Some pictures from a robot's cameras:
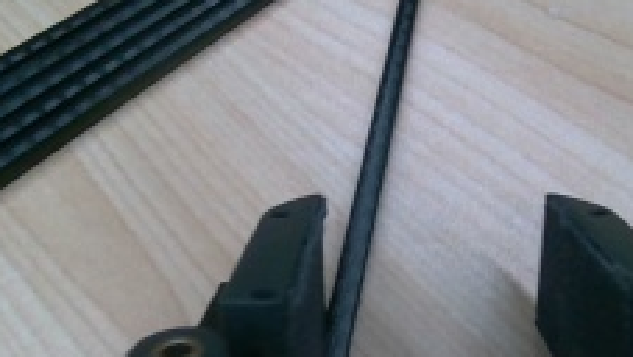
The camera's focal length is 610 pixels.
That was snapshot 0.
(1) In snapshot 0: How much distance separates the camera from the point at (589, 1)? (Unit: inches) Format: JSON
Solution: {"result_in": 5.7}
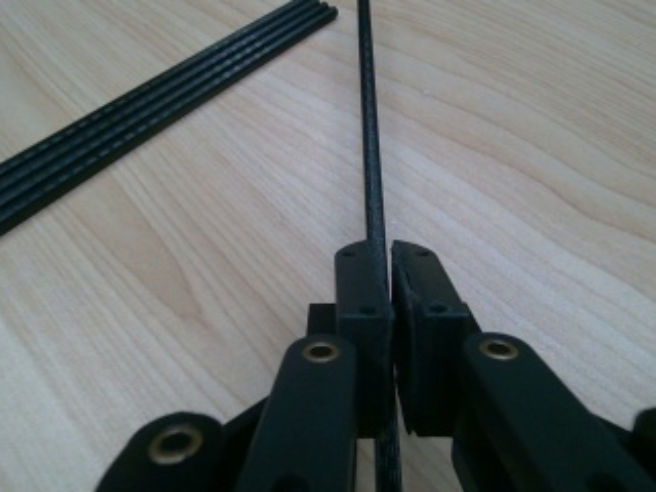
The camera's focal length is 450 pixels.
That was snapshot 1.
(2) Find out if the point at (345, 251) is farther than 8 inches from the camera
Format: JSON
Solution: {"result": false}
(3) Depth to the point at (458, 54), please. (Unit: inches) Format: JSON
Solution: {"result_in": 6.9}
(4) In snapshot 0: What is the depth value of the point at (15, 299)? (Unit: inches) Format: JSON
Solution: {"result_in": 4.5}
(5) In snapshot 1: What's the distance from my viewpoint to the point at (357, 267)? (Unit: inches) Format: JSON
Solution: {"result_in": 3.6}
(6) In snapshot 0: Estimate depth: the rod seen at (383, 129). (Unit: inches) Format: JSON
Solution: {"result_in": 5.0}
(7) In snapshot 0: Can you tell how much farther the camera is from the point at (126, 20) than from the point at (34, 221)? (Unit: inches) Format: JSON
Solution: {"result_in": 0.9}
